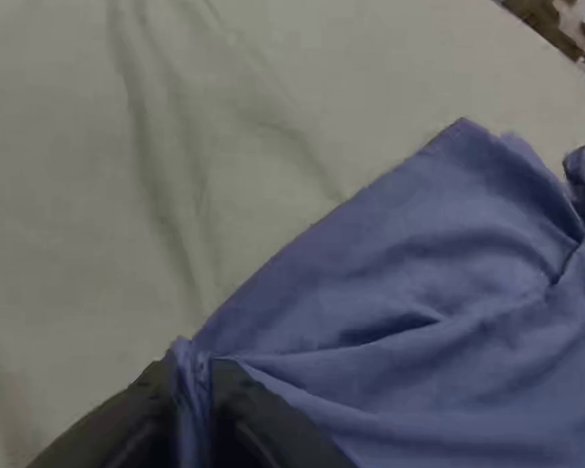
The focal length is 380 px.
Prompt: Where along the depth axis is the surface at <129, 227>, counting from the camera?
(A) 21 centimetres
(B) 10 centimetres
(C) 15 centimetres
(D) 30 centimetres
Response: (C) 15 centimetres

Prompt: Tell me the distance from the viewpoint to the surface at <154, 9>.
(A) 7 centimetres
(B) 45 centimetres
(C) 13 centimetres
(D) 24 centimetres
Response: (D) 24 centimetres

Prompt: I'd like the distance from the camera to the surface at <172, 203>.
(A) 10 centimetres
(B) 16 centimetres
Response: (B) 16 centimetres

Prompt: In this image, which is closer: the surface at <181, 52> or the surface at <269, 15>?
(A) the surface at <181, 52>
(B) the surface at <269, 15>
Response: (A) the surface at <181, 52>

